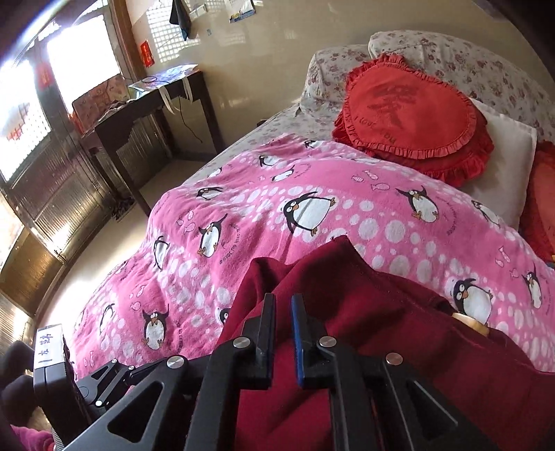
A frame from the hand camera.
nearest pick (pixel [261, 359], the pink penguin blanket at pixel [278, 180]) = pixel [261, 359]
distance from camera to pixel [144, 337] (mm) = 206
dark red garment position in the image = [364, 288]
